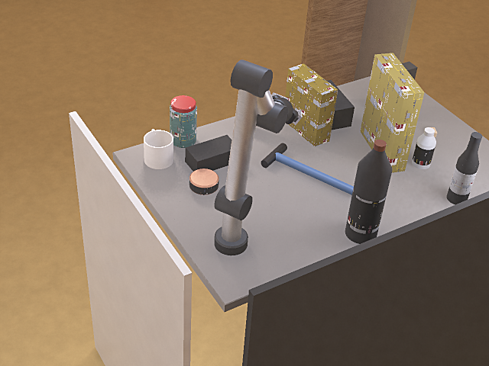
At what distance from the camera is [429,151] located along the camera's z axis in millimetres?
2271

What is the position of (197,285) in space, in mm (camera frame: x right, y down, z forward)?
(-192, 419, 3084)

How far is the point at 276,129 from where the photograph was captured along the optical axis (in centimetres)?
178.1

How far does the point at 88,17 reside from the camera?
4751mm

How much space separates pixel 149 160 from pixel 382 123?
27.78 inches

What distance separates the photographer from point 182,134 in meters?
2.289

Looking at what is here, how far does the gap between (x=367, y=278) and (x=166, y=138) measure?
76.3 cm

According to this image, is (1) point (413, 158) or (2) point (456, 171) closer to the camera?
(2) point (456, 171)

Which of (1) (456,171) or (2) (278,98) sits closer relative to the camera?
(2) (278,98)

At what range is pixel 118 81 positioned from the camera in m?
4.215

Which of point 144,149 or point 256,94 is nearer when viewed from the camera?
point 256,94

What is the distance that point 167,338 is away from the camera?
1.950m

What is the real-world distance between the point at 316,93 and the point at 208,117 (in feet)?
5.851

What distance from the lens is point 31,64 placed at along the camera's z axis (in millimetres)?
4297

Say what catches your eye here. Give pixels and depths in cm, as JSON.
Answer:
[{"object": "box", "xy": [392, 109], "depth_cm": 219.5}, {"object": "bottle", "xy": [464, 171], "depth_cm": 211.7}]

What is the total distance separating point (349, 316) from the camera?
1.946m

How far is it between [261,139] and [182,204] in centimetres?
39.9

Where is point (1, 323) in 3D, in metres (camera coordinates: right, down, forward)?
(-0.924, 0.537, 2.880)
